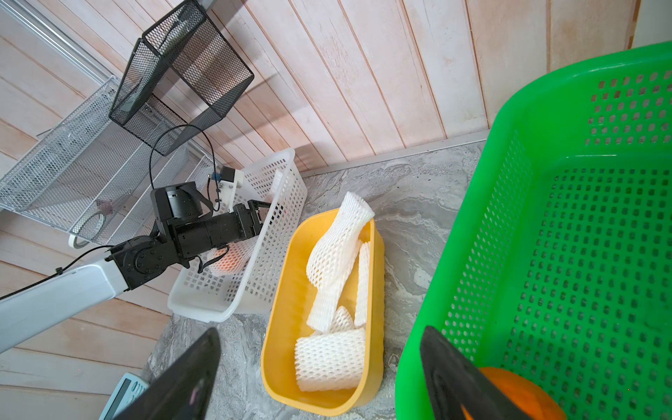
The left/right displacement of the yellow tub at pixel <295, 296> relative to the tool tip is 0.047 metres left.
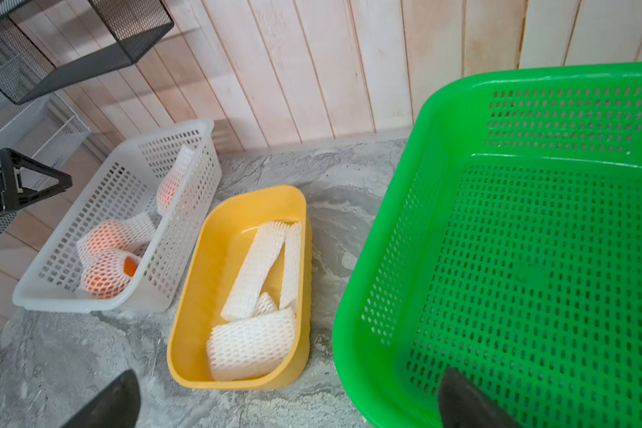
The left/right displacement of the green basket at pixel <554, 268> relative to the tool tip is 0.259 metres right.
